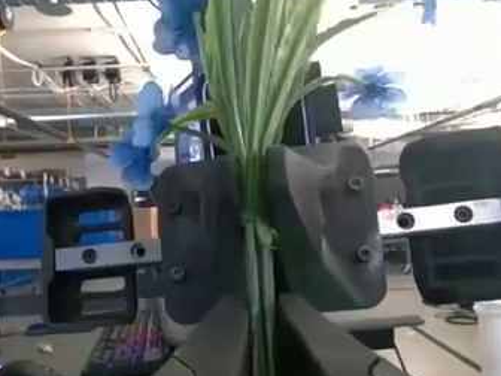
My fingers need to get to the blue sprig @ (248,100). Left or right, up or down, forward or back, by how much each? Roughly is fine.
0 inches to the left / 2 inches up / 1 inch forward
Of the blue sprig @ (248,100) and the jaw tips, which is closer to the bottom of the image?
the jaw tips
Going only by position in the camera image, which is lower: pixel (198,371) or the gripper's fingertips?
pixel (198,371)
